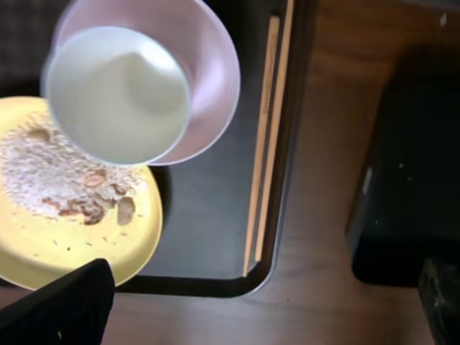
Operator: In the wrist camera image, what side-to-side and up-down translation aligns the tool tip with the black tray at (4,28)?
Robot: 0.192 m left / 0.073 m up
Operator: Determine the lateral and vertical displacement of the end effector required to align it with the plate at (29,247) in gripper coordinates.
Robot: 0.221 m left / 0.117 m down
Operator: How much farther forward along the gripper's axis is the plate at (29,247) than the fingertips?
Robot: 0.163 m
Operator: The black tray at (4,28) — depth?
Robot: 0.230 m
